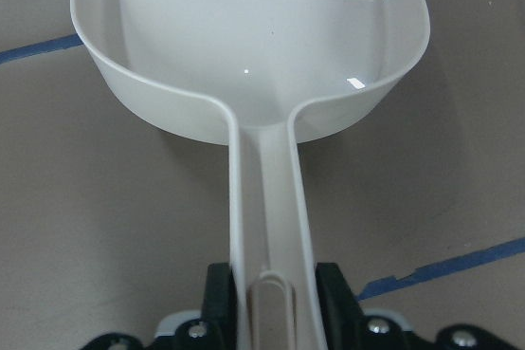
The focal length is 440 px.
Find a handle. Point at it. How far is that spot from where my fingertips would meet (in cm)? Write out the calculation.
Where the fingertips would meet: at (273, 291), depth ≈ 16.0 cm
Handle: at (280, 325), depth ≈ 16.1 cm
Forward = object depth - fingertip depth = 16.1 - 16.0 = 0.1 cm
Right of the fingertips ≈ 0.2 cm
Down from the fingertips ≈ 1.3 cm
Distance = sqrt(forward^2 + right^2 + down^2) = sqrt(0.1^2 + 0.2^2 + 1.3^2) = 1.3 cm
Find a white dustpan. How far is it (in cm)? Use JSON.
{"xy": [259, 64], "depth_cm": 29.9}
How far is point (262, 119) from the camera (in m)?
0.290
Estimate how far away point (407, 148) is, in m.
0.334
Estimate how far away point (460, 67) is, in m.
0.346
